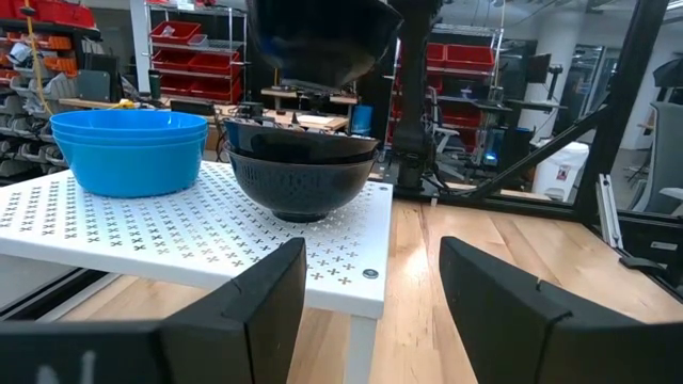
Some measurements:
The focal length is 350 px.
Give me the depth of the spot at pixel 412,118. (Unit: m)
Its depth is about 0.680 m.
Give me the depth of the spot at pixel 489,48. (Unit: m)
Its depth is about 4.496 m.
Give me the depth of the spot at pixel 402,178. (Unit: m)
Its depth is about 0.756 m.
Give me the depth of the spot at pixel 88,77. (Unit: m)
Its depth is about 2.429 m.
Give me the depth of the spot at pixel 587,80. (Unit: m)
Its depth is about 4.052 m.
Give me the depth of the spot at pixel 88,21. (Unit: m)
Its depth is about 2.591 m.
